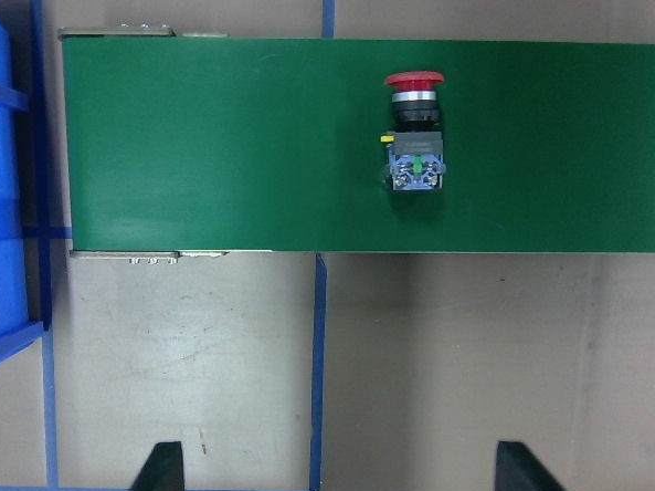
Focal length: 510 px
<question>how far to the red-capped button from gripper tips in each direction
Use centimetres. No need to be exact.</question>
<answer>right: 7 cm, up: 16 cm, forward: 21 cm</answer>
